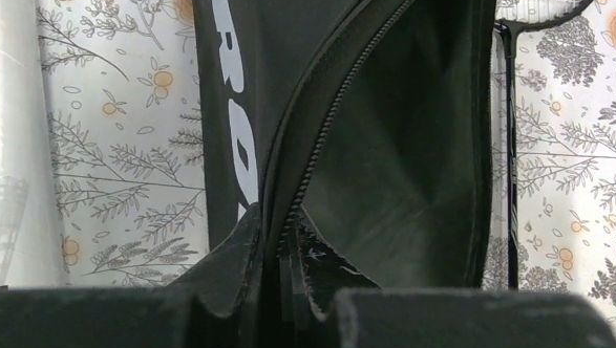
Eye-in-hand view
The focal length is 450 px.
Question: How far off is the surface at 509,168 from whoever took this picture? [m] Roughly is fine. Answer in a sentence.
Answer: Along the camera's viewing axis, the surface at 509,168 is 0.35 metres out.

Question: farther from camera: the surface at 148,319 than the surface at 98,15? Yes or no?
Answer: No

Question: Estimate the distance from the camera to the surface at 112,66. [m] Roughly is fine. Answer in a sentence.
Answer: Seen from the camera, the surface at 112,66 lies at a depth of 0.31 metres.

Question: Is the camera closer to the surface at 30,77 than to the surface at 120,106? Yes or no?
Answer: Yes

